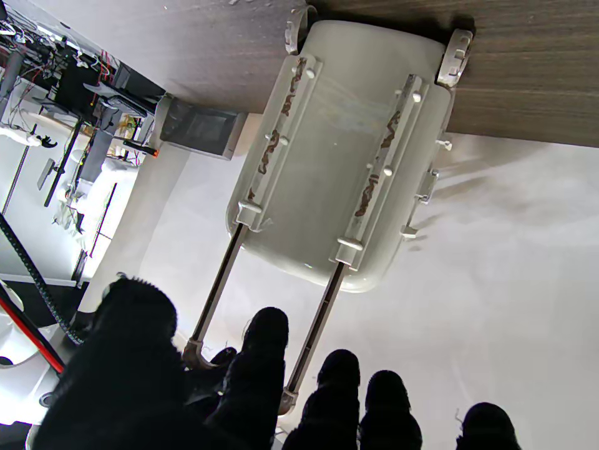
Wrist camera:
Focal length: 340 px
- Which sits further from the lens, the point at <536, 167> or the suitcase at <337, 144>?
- The point at <536, 167>
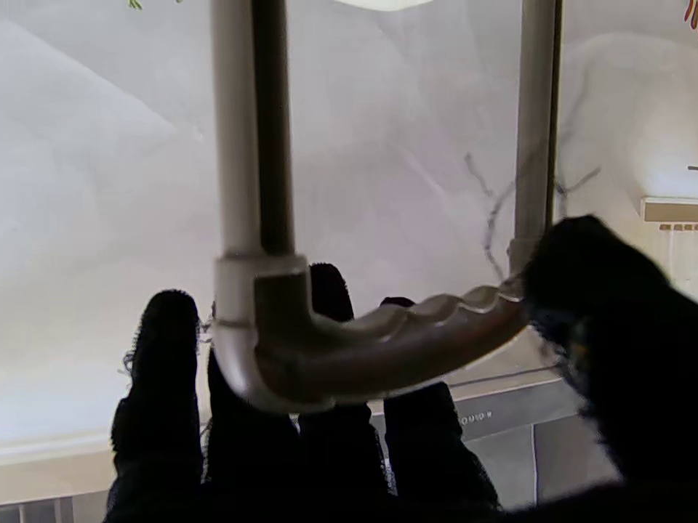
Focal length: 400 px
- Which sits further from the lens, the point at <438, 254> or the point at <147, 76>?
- The point at <438, 254>
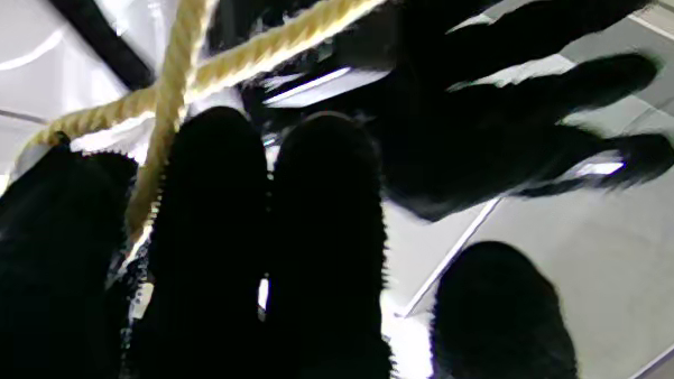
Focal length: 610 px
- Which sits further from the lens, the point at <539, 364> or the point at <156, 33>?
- The point at <156, 33>
